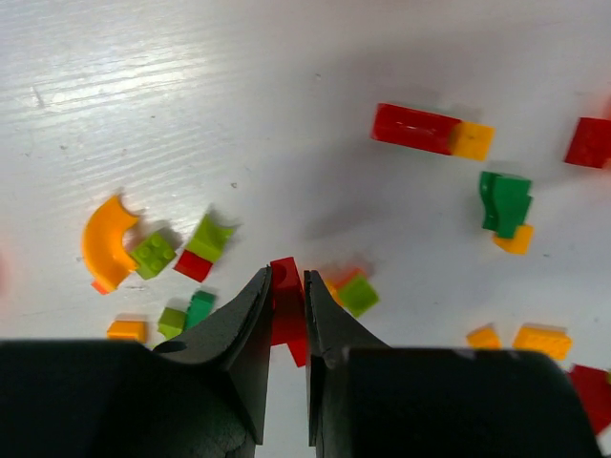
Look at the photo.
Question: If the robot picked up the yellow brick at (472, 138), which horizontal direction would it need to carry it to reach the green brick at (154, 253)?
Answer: Left

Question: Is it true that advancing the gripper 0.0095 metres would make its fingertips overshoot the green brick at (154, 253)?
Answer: No

